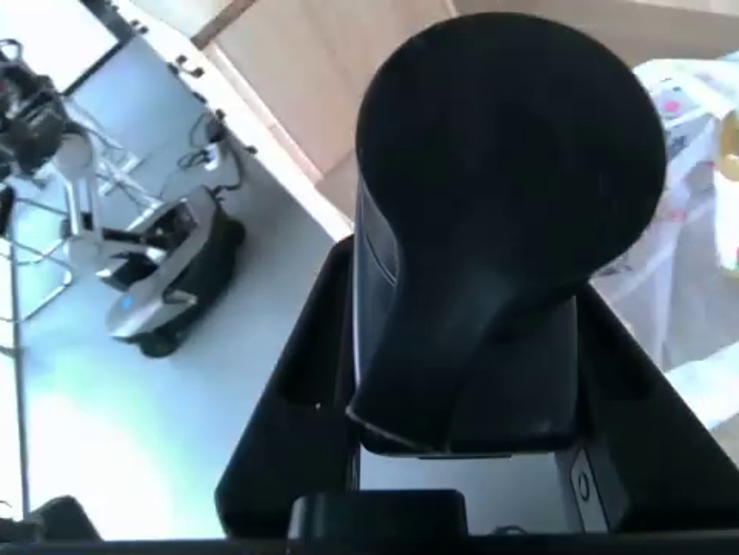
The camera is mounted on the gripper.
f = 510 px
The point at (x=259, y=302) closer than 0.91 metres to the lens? no
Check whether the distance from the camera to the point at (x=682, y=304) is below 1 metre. yes
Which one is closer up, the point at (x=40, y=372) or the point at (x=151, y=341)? the point at (x=151, y=341)
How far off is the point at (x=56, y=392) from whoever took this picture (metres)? 2.25 metres
